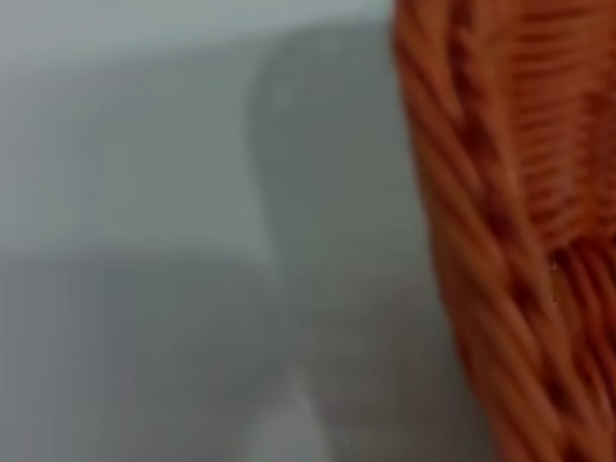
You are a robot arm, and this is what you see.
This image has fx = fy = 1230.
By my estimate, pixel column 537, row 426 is 17.6 cm from the camera.
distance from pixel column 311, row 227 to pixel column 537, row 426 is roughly 11.4 cm
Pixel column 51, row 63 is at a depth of 29.0 cm.
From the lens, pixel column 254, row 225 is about 28.0 cm away.
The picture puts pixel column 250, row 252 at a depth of 27.7 cm.
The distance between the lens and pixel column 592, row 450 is 17.6 cm.
